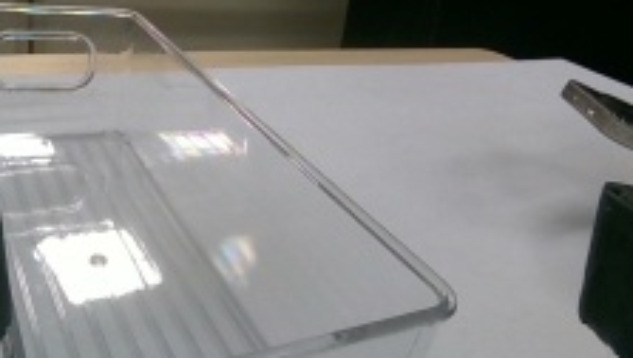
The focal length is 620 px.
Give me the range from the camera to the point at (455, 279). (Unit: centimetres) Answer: Roughly 30 centimetres.
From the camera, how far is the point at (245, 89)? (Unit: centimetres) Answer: Roughly 46 centimetres.
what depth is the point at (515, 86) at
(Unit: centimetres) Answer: Roughly 61 centimetres.
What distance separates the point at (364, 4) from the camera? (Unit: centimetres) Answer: Roughly 155 centimetres.
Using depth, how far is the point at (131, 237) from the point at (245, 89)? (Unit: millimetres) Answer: Roughly 218 millimetres.
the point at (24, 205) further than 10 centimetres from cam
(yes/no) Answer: Yes.
